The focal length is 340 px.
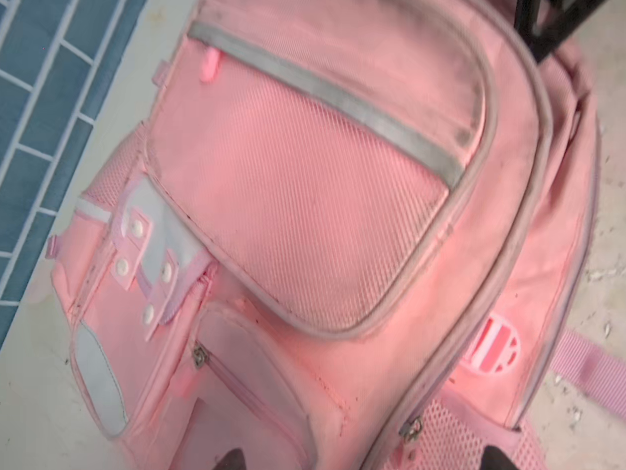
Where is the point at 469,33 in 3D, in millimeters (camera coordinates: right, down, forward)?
(66, -78, 139)

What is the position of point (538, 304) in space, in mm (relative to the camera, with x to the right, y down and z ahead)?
(113, 33, 151)

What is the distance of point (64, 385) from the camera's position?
40.6 cm

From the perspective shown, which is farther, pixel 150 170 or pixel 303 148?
pixel 150 170

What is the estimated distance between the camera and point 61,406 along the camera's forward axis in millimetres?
402

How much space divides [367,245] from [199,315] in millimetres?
125

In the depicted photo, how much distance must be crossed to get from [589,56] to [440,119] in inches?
6.83

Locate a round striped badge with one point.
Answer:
(492, 346)

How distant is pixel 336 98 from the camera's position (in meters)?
0.161

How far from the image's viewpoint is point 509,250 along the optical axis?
117 millimetres

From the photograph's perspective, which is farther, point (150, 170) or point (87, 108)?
point (87, 108)

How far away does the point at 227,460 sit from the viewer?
3.42 inches

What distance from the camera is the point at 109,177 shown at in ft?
1.099

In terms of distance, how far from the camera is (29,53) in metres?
0.448

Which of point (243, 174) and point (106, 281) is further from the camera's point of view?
point (106, 281)

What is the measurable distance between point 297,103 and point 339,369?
12.4 cm

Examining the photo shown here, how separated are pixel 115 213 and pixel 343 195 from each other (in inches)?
9.18

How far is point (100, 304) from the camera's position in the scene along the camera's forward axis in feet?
0.980
